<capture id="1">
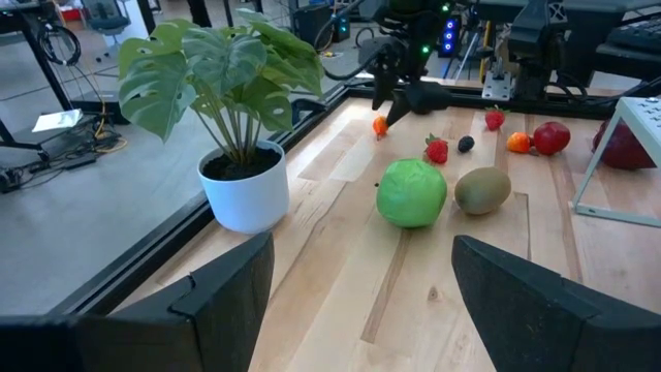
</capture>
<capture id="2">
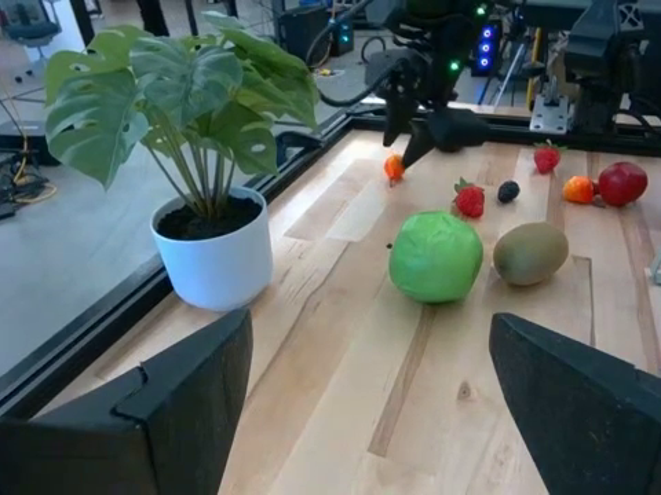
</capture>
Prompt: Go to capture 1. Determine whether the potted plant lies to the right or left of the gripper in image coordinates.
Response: left

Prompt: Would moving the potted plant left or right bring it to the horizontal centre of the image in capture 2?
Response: right

